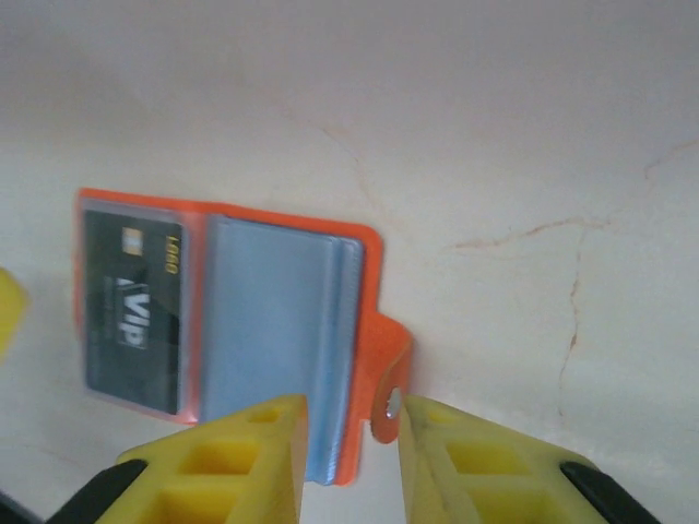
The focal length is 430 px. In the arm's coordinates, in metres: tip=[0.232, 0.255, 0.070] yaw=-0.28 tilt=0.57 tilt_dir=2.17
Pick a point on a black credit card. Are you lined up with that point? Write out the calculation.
Black credit card: pixel (132, 253)
Going straight down, the gripper lands at: (429, 343)
Error right in the image: about -0.129 m
Error up in the image: about 0.026 m
Image right, in the arm's axes = (cos(yaw), sin(yaw)) = (cos(-0.28), sin(-0.28)) = (0.961, -0.276)
Image up, in the arm's axes = (-sin(yaw), cos(yaw)) = (0.276, 0.961)
Move = error right * image right + error up * image up = -0.129 * (0.961, -0.276) + 0.026 * (0.276, 0.961) = (-0.117, 0.061) m
Target = tip + move = (0.232, 0.255) + (-0.117, 0.061) = (0.115, 0.316) m
Length of the move = sqrt((-0.117)^2 + 0.061^2) = 0.132 m
Lined up (within 0.02 m)? 0.132 >= 0.02, so no
